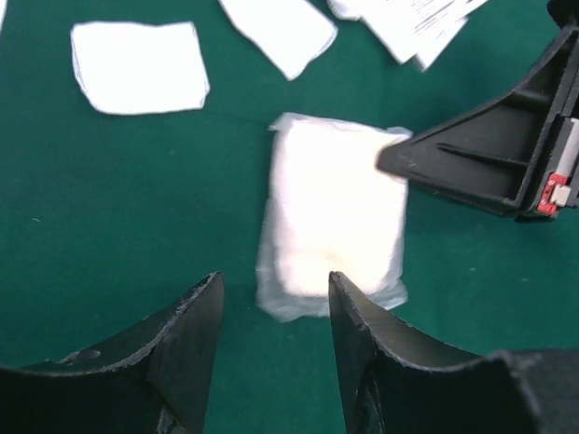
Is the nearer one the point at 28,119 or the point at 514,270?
the point at 28,119

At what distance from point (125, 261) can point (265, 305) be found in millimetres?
80

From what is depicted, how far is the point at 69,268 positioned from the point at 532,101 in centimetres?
26.0

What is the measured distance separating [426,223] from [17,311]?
9.62 inches

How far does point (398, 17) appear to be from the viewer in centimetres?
26.1

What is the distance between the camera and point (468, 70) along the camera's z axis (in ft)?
0.929

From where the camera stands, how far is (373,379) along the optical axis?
0.235ft

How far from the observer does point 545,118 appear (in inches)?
7.35

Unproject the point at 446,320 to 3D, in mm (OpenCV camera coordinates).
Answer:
(110, 73, 252)

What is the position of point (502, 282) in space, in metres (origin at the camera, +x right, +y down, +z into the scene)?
(0.162, 0.050, 0.272)

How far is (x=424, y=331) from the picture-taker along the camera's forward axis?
0.245 metres

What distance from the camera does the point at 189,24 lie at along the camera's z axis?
0.214m

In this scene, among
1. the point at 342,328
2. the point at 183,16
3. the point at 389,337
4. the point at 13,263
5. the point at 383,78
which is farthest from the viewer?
the point at 383,78

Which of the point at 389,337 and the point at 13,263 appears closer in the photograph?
the point at 389,337

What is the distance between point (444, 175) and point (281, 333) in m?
0.134

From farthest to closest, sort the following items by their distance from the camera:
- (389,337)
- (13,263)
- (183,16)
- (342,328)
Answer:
(183,16) → (13,263) → (342,328) → (389,337)

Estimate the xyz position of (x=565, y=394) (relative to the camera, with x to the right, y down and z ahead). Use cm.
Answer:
(2.4, 1.5, 3.1)

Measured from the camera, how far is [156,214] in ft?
0.652

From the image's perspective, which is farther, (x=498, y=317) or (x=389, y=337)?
(x=498, y=317)

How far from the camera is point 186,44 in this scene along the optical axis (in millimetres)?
212

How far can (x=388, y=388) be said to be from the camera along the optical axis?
0.061m

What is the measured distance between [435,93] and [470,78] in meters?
0.039
